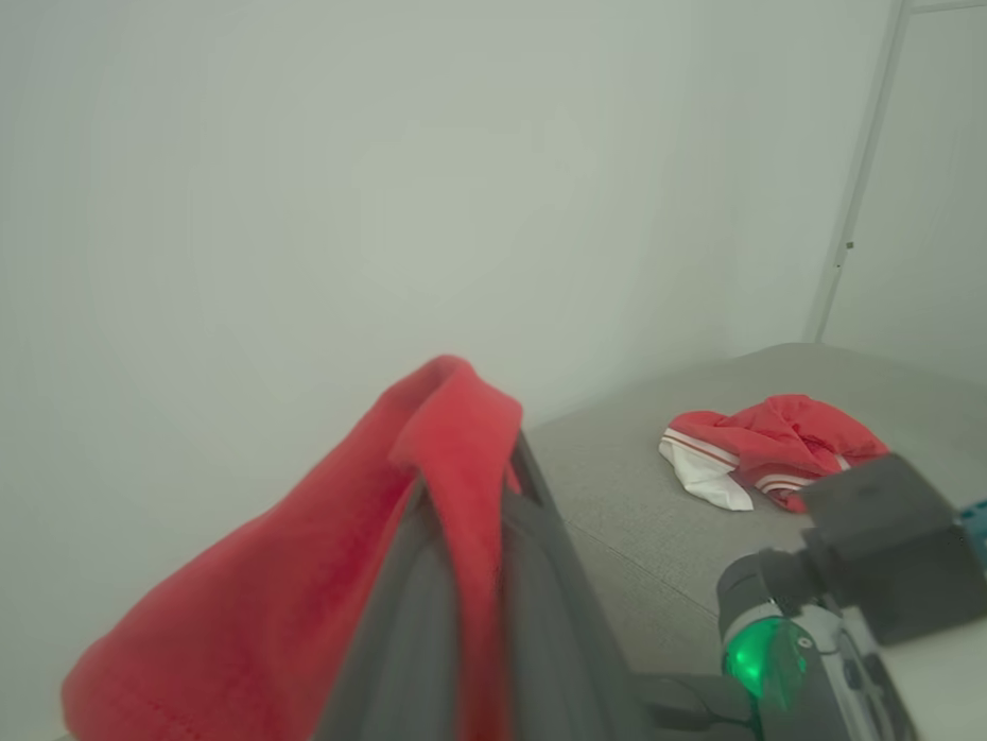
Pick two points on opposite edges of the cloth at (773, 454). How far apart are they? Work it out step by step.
Actual span ≈ 11.2 cm
Endpoints: (773, 396), (773, 501)
Apparent span = 501 − 396 = 105 px
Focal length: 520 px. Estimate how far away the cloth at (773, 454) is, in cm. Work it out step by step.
Distance from the camera = focal length × actual span / apparent span = 520 × 11.2 / 105 = 55.5 cm
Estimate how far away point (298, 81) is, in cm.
50.5
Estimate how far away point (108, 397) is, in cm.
49.0
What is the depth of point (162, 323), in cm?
50.1
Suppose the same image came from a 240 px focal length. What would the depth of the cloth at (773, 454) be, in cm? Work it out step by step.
Distance from the camera = focal length × actual span / apparent span = 240 × 11.2 / 105 = 25.6 cm
